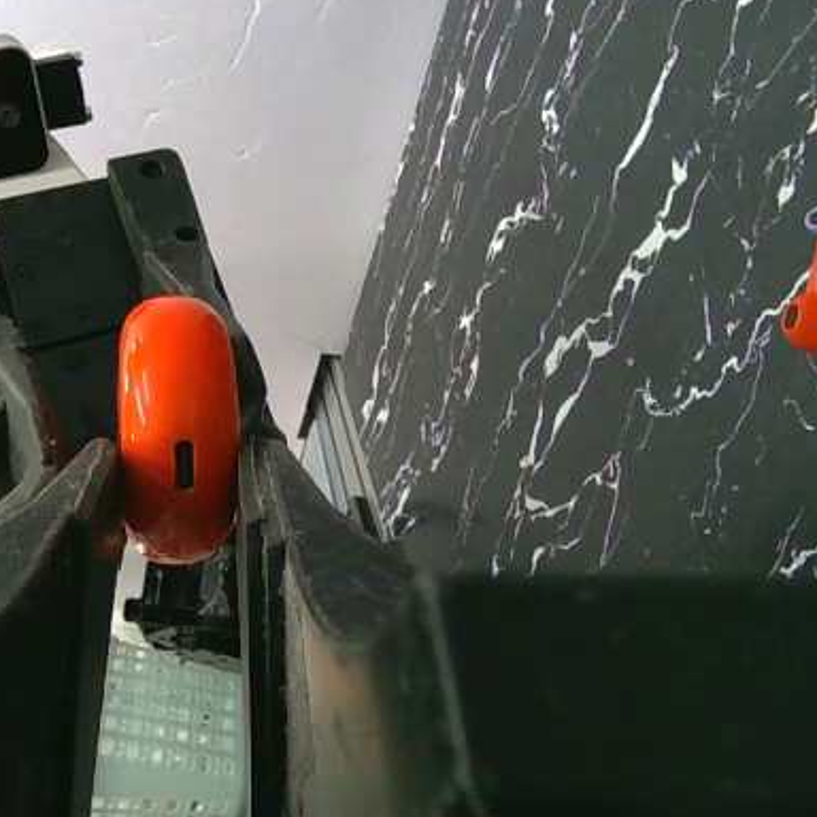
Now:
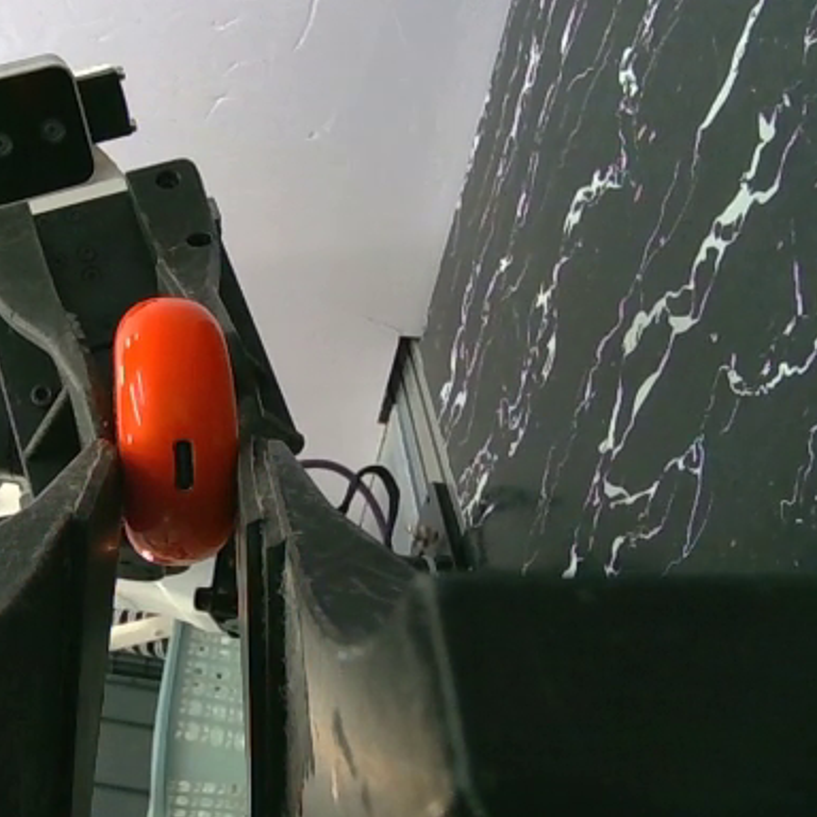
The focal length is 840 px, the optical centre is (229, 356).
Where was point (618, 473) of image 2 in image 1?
[538, 487]
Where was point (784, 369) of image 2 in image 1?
[694, 392]
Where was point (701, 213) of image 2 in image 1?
[618, 247]
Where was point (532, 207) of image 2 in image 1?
[456, 233]
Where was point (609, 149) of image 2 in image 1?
[531, 183]
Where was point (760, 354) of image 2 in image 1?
[672, 378]
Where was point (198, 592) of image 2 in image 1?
[128, 603]
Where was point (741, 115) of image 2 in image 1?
[656, 159]
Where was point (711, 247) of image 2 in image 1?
[628, 279]
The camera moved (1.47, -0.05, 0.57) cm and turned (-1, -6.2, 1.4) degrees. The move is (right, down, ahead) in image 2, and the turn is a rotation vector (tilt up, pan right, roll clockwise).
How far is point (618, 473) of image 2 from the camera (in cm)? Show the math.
In image 1: (538, 487)
Lens distortion: small
Corrected for the turn = (538, 487) rotated by (1, 6.2, -1.4) degrees = (648, 469)
Parallax in x = 648 - 618 = 30 px
Pixels from centre = 648 - 229 = 419 px
Depth = (focal length * move right - pixels from centre * move ahead) / parallax = (840 * 1.47 - 419 * 0.57) / 30 = (1234.8 - 238.83) / 30 = 995.97 / 30 = 33.2 cm
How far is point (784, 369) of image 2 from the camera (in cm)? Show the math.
In image 1: (694, 392)
Lens distortion: small
Corrected for the turn = (694, 392) rotated by (1, 6.2, -1.4) degrees = (821, 366)
Parallax in x = 821 - 784 = 37 px
Pixels from centre = 821 - 229 = 592 px
Depth = (focal length * move right - pixels from centre * move ahead) / parallax = (840 * 1.47 - 592 * 0.57) / 37 = (1234.8 - 337.44) / 37 = 897.36 / 37 = 24.3 cm
